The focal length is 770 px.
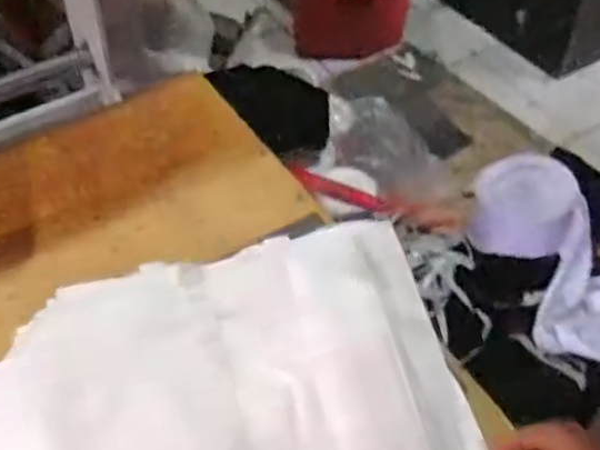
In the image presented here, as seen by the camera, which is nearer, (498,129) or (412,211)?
(412,211)

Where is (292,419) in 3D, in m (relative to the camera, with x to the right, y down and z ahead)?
(-0.005, 0.135, 0.543)

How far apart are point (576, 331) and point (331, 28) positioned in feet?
4.131

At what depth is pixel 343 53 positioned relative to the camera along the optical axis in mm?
2199

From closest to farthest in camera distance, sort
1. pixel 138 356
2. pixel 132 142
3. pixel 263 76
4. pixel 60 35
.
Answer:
pixel 138 356, pixel 132 142, pixel 60 35, pixel 263 76

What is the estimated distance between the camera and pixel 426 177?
128.0 cm

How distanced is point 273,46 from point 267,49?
0.078ft

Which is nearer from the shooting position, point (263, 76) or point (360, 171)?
point (360, 171)

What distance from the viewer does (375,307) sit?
0.577 m

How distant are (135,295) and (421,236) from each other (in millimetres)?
727

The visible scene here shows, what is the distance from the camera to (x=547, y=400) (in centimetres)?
118.1

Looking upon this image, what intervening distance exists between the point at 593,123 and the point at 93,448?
202.9cm

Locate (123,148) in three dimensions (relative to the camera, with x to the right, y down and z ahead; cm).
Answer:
(-19.5, -8.5, 84.2)

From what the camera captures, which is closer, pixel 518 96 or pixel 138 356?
pixel 138 356

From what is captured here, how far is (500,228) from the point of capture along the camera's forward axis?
1247mm

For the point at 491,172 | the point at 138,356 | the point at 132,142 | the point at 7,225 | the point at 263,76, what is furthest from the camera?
the point at 263,76

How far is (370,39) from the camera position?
216.9cm

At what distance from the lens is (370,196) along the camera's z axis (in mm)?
1156

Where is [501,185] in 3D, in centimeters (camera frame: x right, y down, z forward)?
(31.7, -6.4, 125.5)

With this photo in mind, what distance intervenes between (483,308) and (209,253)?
1.976 feet

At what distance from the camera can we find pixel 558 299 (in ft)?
4.006

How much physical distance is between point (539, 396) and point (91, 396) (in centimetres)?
82.9

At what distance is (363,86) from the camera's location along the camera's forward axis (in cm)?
172.1
